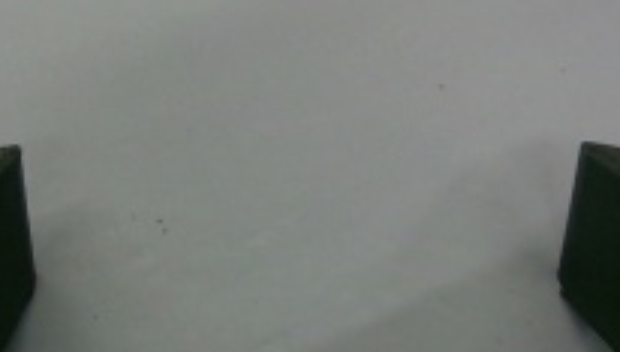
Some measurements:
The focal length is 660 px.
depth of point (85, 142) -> Approximately 11.2 centimeters.
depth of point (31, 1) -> Approximately 12.4 centimeters.
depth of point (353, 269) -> Approximately 10.7 centimeters.
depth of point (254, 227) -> Approximately 10.9 centimeters.
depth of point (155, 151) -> Approximately 11.3 centimeters.
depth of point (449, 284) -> Approximately 10.8 centimeters.
